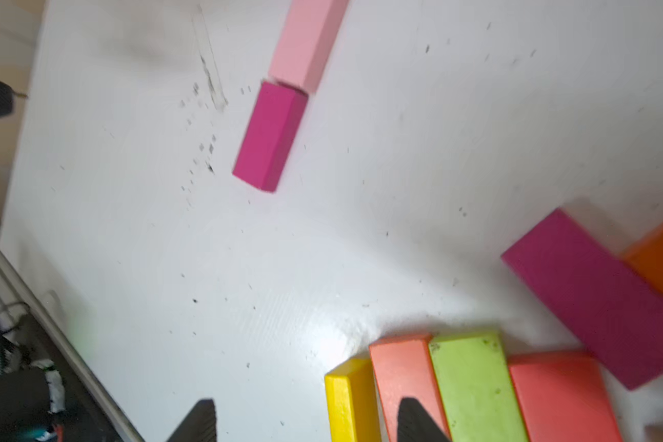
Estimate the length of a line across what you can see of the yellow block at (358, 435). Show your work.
Real size ≈ 2.5 cm
Edge pixels: (331, 438), (379, 433)
Size in pixels = √((379 − 331)² + (438 − 433)²) = 48 px
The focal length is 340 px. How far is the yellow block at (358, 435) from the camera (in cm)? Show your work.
Depth = focal length × real size ÷ size in pixels = 340 × 2.5 ÷ 48 = 17.7 cm
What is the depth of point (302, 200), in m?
0.21
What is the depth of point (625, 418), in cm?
13.4
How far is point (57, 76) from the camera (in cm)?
38.2
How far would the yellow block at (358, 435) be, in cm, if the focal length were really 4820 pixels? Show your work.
Depth = focal length × real size ÷ size in pixels = 4820 × 2.5 ÷ 48 = 251.0 cm
